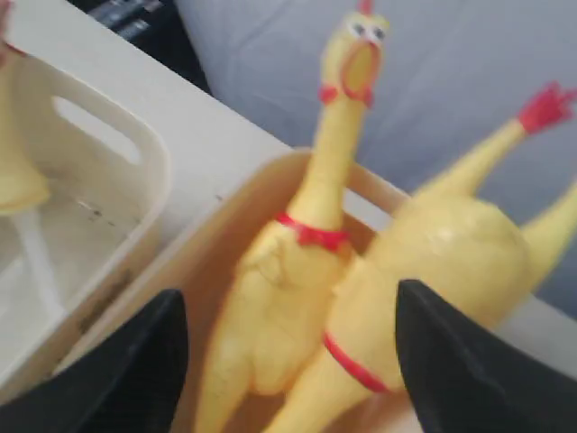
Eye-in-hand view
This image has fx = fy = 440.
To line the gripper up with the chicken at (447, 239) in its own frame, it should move 85 millimetres to the right and 30 millimetres down.
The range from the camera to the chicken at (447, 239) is 237 millimetres.
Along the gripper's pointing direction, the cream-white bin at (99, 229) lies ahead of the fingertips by 259 millimetres.
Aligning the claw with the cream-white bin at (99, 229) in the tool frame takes 163 millimetres to the left and 89 millimetres down.
